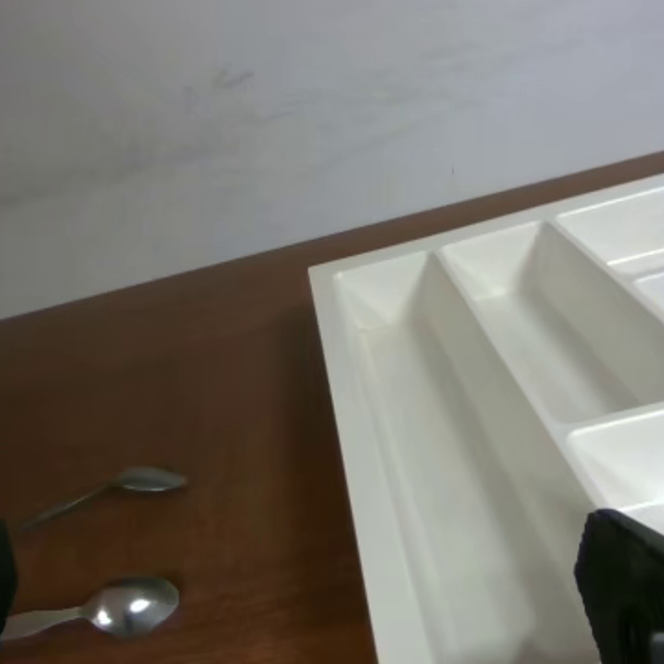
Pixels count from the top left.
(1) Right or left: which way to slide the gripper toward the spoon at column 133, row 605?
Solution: Confirmed: left.
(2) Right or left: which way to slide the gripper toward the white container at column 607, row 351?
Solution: Confirmed: right.
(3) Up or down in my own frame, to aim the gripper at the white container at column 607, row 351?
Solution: Move down.
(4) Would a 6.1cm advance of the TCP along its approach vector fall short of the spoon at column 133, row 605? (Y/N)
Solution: Y
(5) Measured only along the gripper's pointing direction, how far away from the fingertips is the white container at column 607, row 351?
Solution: Still 0.244m.
